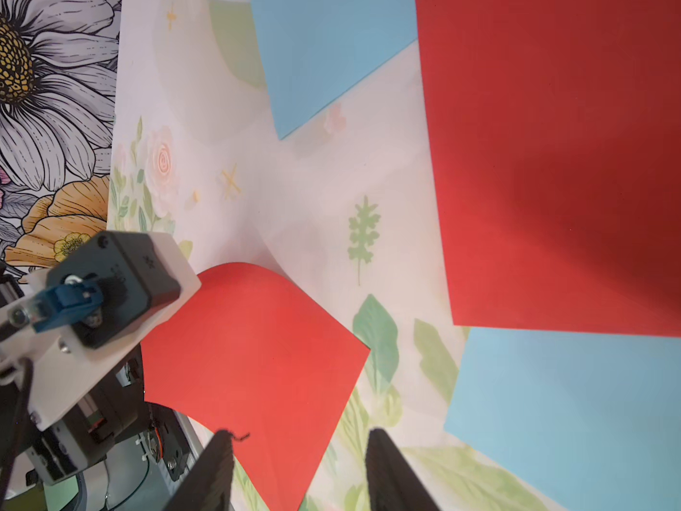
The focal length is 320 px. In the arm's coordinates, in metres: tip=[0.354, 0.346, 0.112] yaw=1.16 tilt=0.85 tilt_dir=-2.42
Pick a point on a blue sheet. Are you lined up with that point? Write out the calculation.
Blue sheet: at (622, 429)
Where the gripper would land if lowered vertically: (446, 342)
Offset right in the picture ≈ 0.065 m
Offset up in the picture ≈ -0.013 m
Picture right, in the arm's axes = (cos(yaw), sin(yaw)) = (cos(1.16), sin(1.16)) = (0.399, 0.917)
Picture up, in the arm's axes = (-sin(yaw), cos(yaw)) = (-0.917, 0.399)
Move = offset right × picture right + offset up × picture up = 0.065 × (0.399, 0.917) + (-0.013) × (-0.917, 0.399) = (0.038, 0.054) m
Target = tip + move = (0.354, 0.346) + (0.038, 0.054) = (0.392, 0.400) m
Distance to move = √(0.038² + 0.054²) = 0.066 m
Lined up (within 0.02 m)? 0.066 ≥ 0.02, so no
